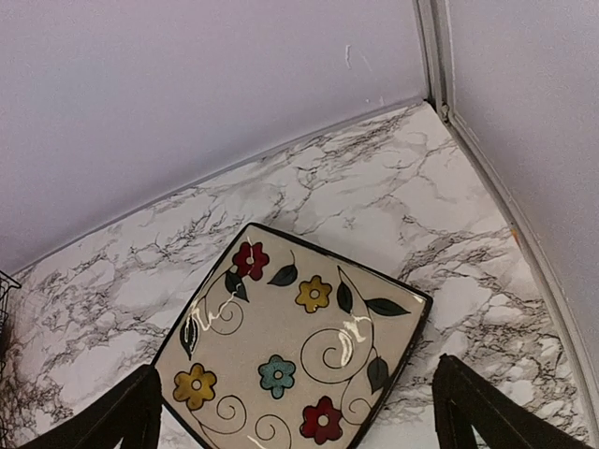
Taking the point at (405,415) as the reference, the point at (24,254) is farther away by 35.9 centimeters.
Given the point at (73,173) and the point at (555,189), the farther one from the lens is the point at (73,173).
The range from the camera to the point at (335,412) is 22.0 centimeters.
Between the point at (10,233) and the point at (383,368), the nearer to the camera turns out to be the point at (383,368).
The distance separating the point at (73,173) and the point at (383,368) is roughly 50.8 centimeters.
